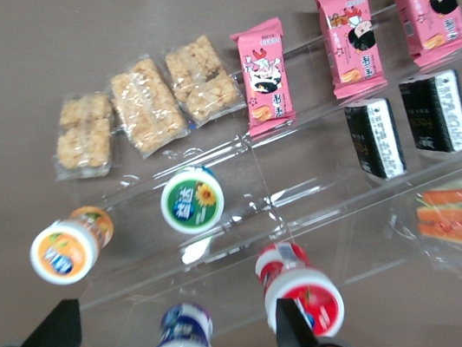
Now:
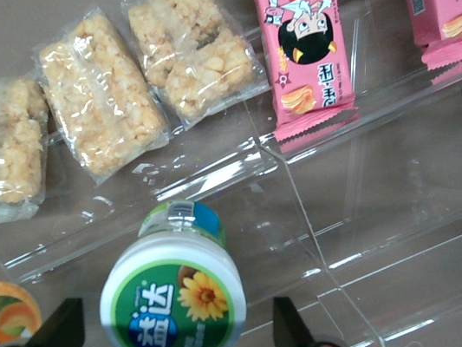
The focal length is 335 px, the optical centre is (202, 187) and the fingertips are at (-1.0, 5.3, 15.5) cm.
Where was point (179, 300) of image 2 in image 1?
[195, 196]
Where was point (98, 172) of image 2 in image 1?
[145, 150]
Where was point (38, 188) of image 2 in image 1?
[108, 159]
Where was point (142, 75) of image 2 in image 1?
[173, 95]
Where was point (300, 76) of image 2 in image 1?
[262, 100]
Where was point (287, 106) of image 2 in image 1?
[255, 116]
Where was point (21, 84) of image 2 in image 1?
[99, 97]
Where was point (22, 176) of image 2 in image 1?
[101, 151]
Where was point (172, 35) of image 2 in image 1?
[191, 72]
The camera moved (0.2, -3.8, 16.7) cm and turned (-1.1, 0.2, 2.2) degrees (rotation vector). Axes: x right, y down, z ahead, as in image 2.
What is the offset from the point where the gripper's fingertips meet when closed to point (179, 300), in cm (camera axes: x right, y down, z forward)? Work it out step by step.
Same point in image 1: (195, 196)
Lens distortion: small
Corrected for the turn = (195, 196) rotated by (1.1, -0.2, -2.2) degrees = (194, 190)
Disparity in y = 190 - 300 = -110 px
Pixels from centre = 190 - 187 = 3 px
Depth = (focal length · move down - pixels from centre · move ahead) / disparity = (335 · (-3.8) - 3 · 16.7) / (-110) = (-1273 - 50.1) / (-110) = -1323.1 / (-110) = 12.0 cm
Right of the camera = (x - centre x) · depth / focal length = (179 - 202) · 12.0 / 335 = -0.8 cm
Down from the camera = (y - centre y) · depth / focal length = (300 - 187) · 12.0 / 335 = 4.0 cm
From the fingertips = (right, down, depth) - fingertips = (-0.8, 4.0, 12.0) - (-1.0, 5.3, 15.5) = (0.2, -1.3, -3.5) cm
Between the fingers? maybe
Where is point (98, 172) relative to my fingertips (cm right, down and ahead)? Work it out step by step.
Same point in image 1: (145, 150)
Lens distortion: small
Corrected for the turn = (145, 150) rotated by (1.1, -0.2, -2.2) degrees = (142, 146)
Disparity in x = 142 - 98 = 44 px
Pixels from centre = 142 - 202 = -60 px
Depth = (focal length · move right - pixels from centre · move ahead) / disparity = (335 · 0.2 - (-60) · 16.7) / 44 = (67 - (-1002)) / 44 = 1069 / 44 = 24.3 cm
Right of the camera = (x - centre x) · depth / focal length = (98 - 202) · 24.3 / 335 = -7.5 cm
Down from the camera = (y - centre y) · depth / focal length = (172 - 187) · 24.3 / 335 = -1.1 cm
From the fingertips = (right, down, depth) - fingertips = (-7.5, -1.1, 24.3) - (-1.0, 5.3, 15.5) = (-6.5, -6.4, 8.8) cm
Between the fingers? no
